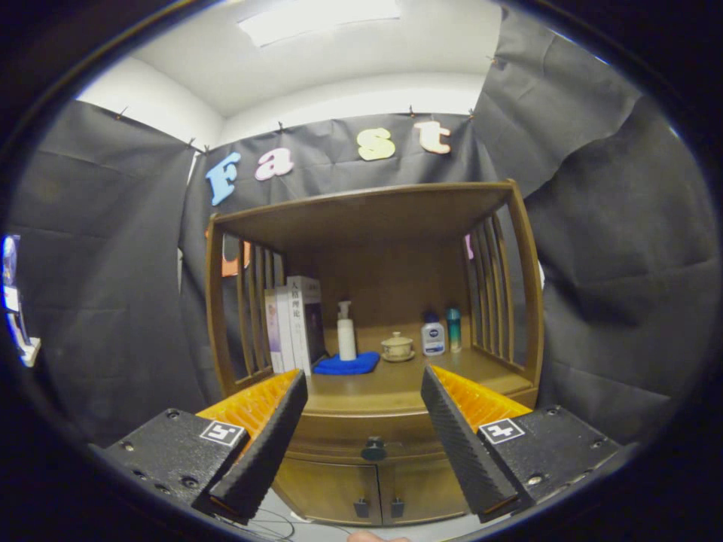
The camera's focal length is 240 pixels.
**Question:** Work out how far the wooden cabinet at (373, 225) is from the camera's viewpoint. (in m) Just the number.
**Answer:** 0.517

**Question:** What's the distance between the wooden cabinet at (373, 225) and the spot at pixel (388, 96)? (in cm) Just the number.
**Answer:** 192.0

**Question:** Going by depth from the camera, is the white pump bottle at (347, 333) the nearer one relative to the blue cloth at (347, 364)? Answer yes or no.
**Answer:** no

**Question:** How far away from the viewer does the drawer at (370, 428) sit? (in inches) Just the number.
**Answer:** 11.5

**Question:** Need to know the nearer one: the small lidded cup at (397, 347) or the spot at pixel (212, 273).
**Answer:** spot at pixel (212, 273)

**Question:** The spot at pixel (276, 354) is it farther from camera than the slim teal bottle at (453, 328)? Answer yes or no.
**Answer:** no

